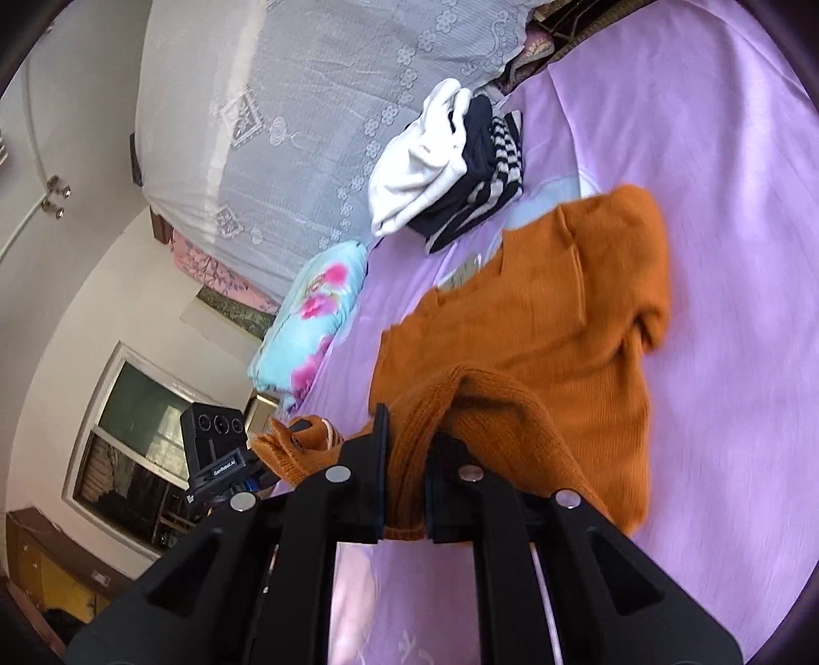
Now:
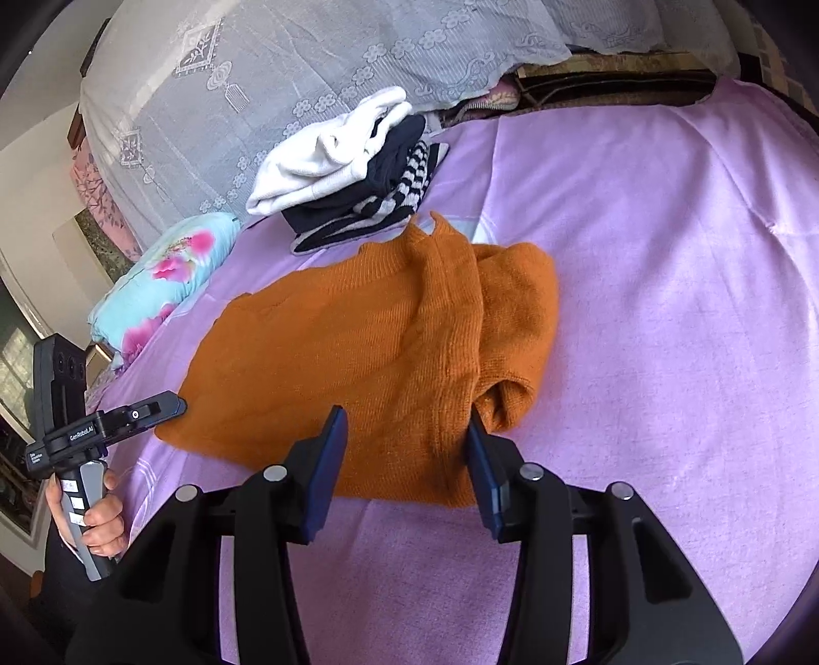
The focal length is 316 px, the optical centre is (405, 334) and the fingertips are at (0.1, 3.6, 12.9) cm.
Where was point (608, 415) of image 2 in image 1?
[728, 316]
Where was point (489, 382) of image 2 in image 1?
[630, 315]
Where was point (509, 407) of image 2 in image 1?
[651, 331]
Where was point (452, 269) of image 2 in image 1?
[575, 228]
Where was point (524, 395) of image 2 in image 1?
[660, 317]
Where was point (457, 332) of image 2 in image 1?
[594, 281]
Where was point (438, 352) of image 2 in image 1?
[586, 304]
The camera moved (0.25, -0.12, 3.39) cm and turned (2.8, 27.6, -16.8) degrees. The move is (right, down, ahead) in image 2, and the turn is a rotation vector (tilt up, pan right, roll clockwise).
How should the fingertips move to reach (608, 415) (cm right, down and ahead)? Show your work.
Match in image 1: (728, 316)
Lens distortion: too large to triangulate
Depth ≈ 10.9 cm
Right of the camera ≈ 8.5 cm
Down from the camera ≈ 3.4 cm
From the fingertips = (right, down, depth) − fingertips = (8.5, 3.4, 10.9) − (0.1, 3.6, 12.9) = (8.4, -0.2, -2.0) cm
Is that point where the fingertips would close? no
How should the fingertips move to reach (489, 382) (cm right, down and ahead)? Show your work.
Match in image 1: (630, 315)
Lens distortion: too large to triangulate
Depth ≈ 12.5 cm
Right of the camera = (x − centre x) × depth ÷ focal length = (489 − 405) × 12.5 ÷ 316 = 3.3 cm
Down from the camera = (y − centre y) × depth ÷ focal length = (382 − 334) × 12.5 ÷ 316 = 1.9 cm
From the fingertips = (right, down, depth) − fingertips = (3.3, 1.9, 12.5) − (0.1, 3.6, 12.9) = (3.2, -1.7, -0.4) cm
Is that point where the fingertips would close? maybe
